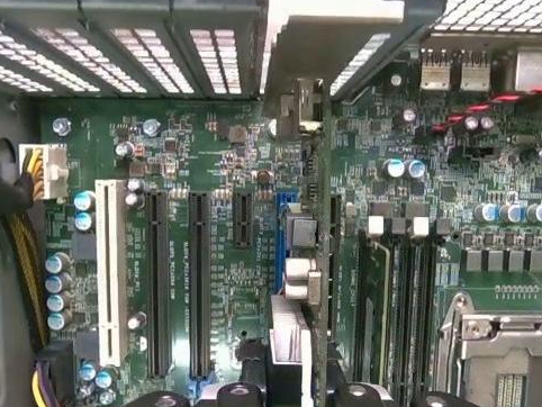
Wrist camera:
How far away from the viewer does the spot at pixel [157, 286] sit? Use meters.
Depth: 0.210 metres.
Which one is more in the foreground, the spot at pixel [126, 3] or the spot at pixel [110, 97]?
The closer one is the spot at pixel [126, 3].
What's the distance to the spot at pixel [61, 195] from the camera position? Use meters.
The spot at pixel [61, 195] sits about 0.201 metres away.
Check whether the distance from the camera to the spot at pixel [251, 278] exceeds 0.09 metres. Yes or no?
Yes.
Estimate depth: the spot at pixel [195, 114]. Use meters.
Its depth is about 0.208 metres.
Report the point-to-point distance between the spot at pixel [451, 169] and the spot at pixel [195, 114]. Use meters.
roughly 0.125 metres
